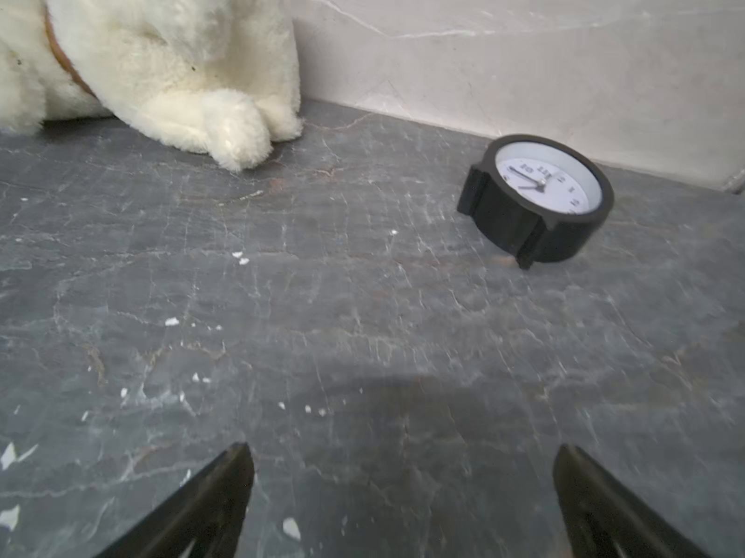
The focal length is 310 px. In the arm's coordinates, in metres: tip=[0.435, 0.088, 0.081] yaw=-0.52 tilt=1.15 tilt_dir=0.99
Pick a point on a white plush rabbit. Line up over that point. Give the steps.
White plush rabbit: pixel (172, 73)
Where the gripper would land: (389, 491)
Offset right in the image ~ -0.170 m
Offset up in the image ~ 0.220 m
Image right, in the arm's axes = (cos(yaw), sin(yaw)) = (cos(-0.52), sin(-0.52)) = (0.868, -0.497)
Image up, in the arm's axes = (-sin(yaw), cos(yaw)) = (0.497, 0.868)
Move = offset right * image right + offset up * image up = -0.170 * (0.868, -0.497) + 0.220 * (0.497, 0.868) = (-0.038, 0.275) m
Target = tip + move = (0.435, 0.088) + (-0.038, 0.275) = (0.397, 0.363) m
Length of the move = sqrt((-0.038)**2 + 0.275**2) = 0.278 m
Already lined up (within 0.02 m)? 0.278 >= 0.02, so no
